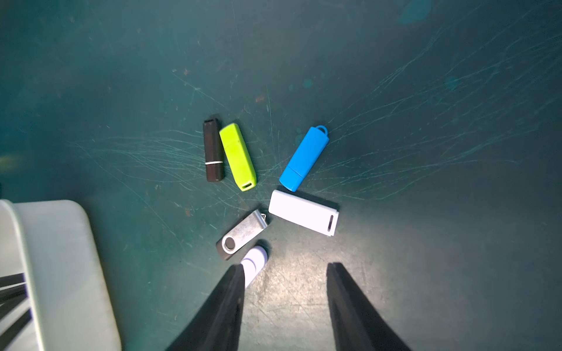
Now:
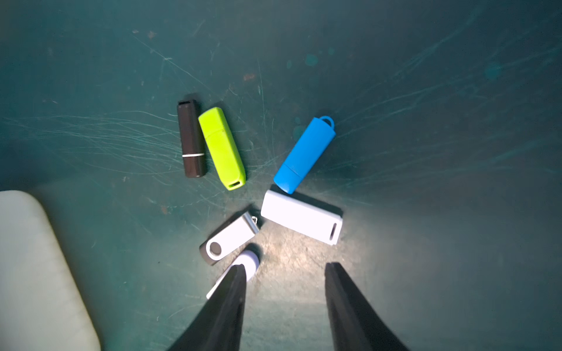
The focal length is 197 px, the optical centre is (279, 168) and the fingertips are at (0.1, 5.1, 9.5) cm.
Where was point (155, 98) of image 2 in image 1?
[186, 119]
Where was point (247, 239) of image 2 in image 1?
[257, 233]
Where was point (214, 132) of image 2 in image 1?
[231, 143]
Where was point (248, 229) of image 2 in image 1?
[258, 224]
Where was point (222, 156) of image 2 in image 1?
[237, 162]
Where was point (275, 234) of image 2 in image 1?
[281, 230]
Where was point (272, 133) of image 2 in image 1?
[278, 142]
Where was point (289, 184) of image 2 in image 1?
[292, 183]
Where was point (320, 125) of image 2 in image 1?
[316, 132]
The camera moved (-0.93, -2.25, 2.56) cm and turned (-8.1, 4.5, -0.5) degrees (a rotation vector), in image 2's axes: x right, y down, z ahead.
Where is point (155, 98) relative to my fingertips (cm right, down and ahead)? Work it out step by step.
Same point in image 1: (186, 119)
Lens distortion: small
With the camera's turn undone = (186, 119) rotated by (8.1, -4.5, 0.5) degrees = (162, 84)
Disparity in y = 84 - 98 = -14 px
Pixels from centre = 84 - 168 = -84 px
Depth = (focal length * move down - pixels from centre * move ahead) / disparity = (197 * (-2.25) - (-84) * 2.56) / (-14) = (-443.25 - (-215.04)) / (-14) = -228.21 / (-14) = 16.3 cm
Right of the camera ~ -10.3 cm
Down from the camera ~ -5.4 cm
Offset = (right, down, depth) - fingertips = (-10.3, -5.4, 16.3) - (0.1, 5.1, 9.5) = (-10.4, -10.5, 6.8) cm
Is that point where the fingertips would close? no
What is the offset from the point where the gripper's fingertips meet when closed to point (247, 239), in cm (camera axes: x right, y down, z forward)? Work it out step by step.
Same point in image 1: (257, 233)
Lens distortion: small
With the camera's turn undone = (257, 233) rotated by (8.1, -4.5, 0.5) degrees = (242, 204)
Disparity in y = 204 - 239 = -35 px
Pixels from centre = 204 - 168 = 36 px
Depth = (focal length * move down - pixels from centre * move ahead) / disparity = (197 * (-2.25) - 36 * 2.56) / (-35) = (-443.25 - 92.16) / (-35) = -535.41 / (-35) = 15.3 cm
Right of the camera ~ -2.5 cm
Down from the camera ~ 5.1 cm
Offset = (right, down, depth) - fingertips = (-2.5, 5.1, 15.3) - (0.1, 5.1, 9.5) = (-2.6, 0.0, 5.8) cm
Is that point where the fingertips would close? no
